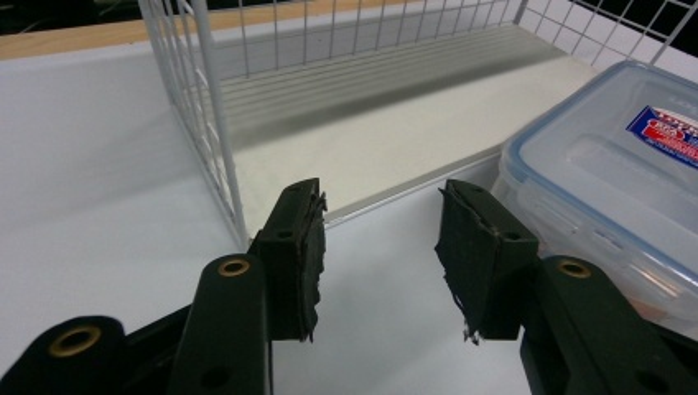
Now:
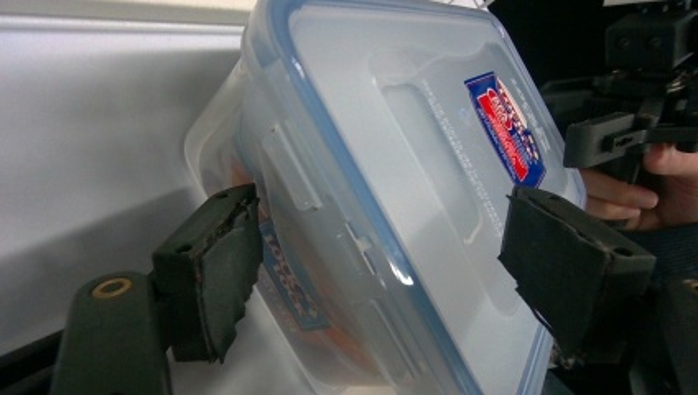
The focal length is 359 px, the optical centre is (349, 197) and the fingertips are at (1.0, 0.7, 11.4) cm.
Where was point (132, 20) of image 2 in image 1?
[426, 181]
